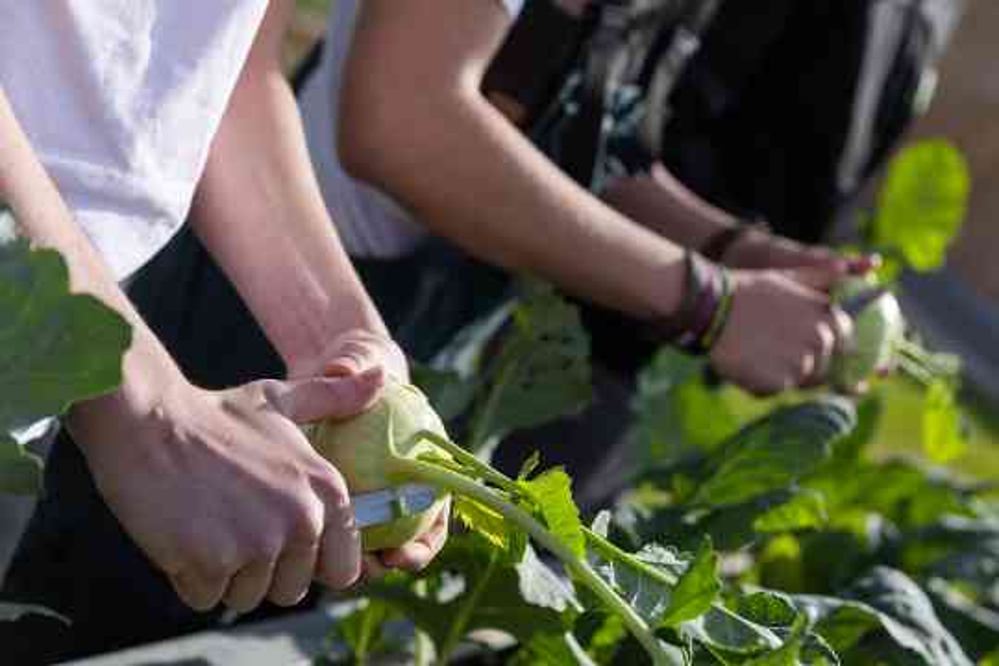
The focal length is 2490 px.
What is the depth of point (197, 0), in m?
1.203
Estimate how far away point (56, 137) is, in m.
1.187
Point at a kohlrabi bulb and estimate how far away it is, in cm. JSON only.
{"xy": [378, 454], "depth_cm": 120.0}
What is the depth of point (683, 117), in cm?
198.2
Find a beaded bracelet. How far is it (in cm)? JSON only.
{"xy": [698, 308], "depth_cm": 161.8}
